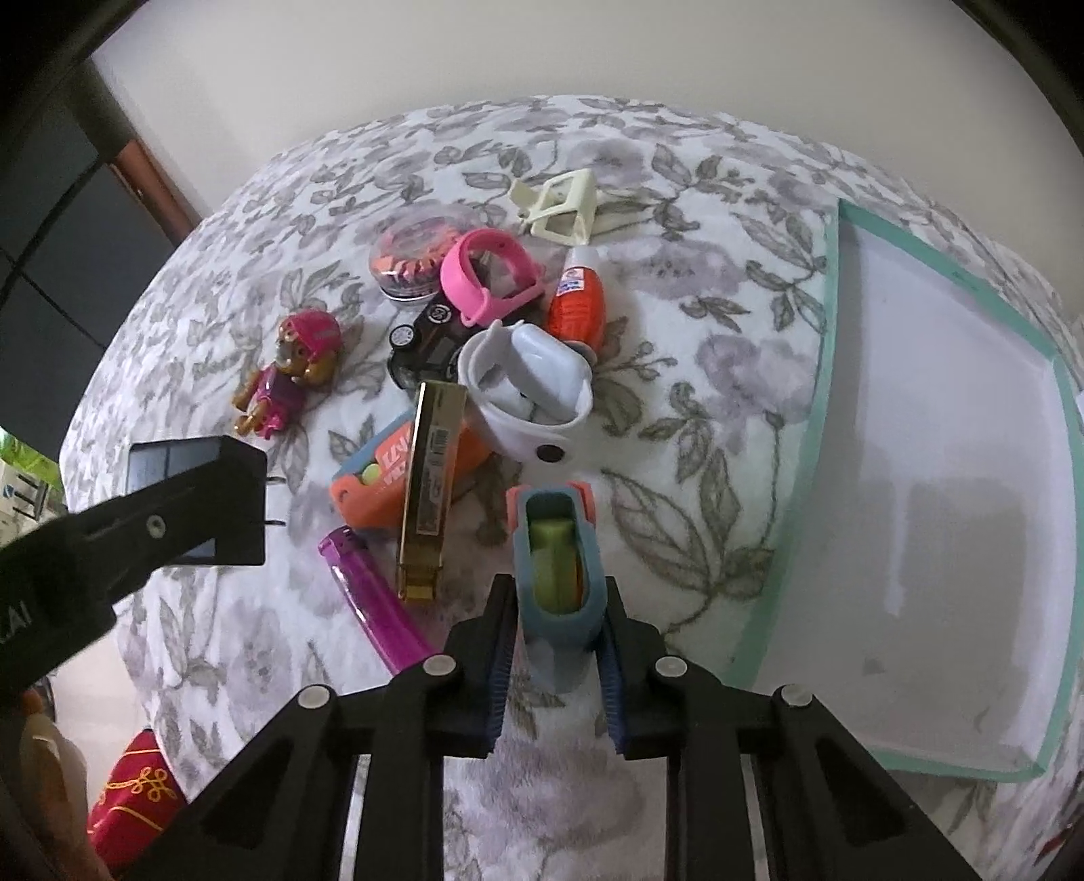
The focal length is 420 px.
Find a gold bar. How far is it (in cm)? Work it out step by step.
Position in the image: (431, 472)
Endpoints: (406, 488), (451, 495)
Span in the image = √((451 − 406)² + (495 − 488)²) = 46 px
True span ≈ 1.6 cm
Distance from the camera = focal length × true span ÷ span in the image = 420 × 1.6 ÷ 46 = 14.6 cm
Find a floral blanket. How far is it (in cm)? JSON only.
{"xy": [713, 209], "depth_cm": 21.7}
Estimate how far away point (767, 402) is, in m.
0.166
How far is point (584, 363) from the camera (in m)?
0.152
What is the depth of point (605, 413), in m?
0.175
